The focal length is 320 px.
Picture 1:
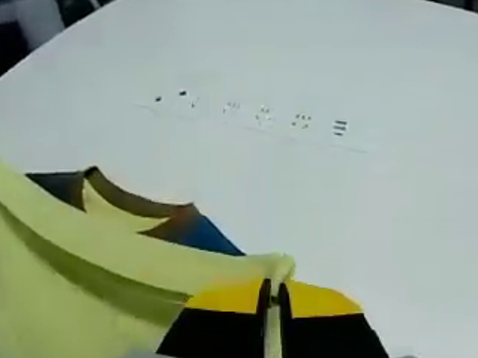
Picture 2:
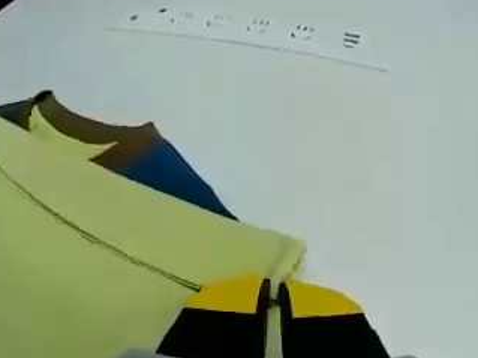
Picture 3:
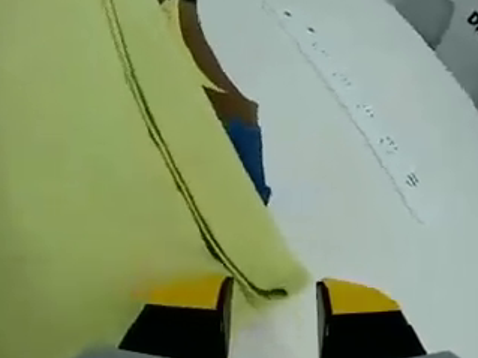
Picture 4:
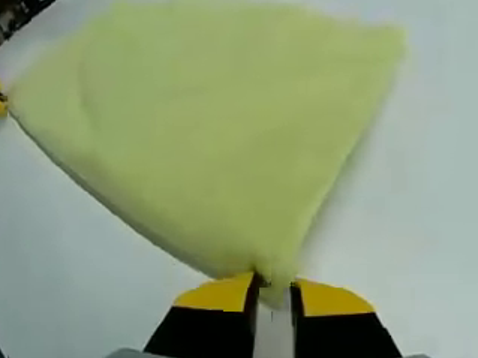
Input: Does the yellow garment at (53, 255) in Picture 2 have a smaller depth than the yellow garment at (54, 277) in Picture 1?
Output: yep
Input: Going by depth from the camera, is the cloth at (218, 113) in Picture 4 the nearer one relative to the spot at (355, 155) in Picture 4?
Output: nope
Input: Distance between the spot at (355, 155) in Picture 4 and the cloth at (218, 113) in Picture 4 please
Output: 8.6 centimetres
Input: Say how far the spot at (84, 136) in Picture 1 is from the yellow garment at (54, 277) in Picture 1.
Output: 19.2 centimetres
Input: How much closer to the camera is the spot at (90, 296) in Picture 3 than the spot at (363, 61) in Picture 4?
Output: 8.6 centimetres
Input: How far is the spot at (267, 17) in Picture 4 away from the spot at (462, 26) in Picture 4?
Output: 17.9 centimetres
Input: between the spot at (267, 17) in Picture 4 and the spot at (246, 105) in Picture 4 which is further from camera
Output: the spot at (267, 17) in Picture 4
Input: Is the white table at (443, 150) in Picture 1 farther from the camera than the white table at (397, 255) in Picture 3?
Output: yep
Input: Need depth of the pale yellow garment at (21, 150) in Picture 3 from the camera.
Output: 11.8 centimetres
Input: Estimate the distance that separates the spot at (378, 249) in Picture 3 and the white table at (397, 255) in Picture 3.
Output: 2.3 centimetres
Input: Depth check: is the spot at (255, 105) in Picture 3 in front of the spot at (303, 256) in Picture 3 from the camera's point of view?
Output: nope
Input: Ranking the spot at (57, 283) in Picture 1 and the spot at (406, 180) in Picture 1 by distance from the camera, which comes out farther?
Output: the spot at (406, 180) in Picture 1
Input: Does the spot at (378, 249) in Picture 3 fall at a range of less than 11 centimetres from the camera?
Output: nope
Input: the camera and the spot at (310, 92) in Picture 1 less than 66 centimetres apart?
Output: yep
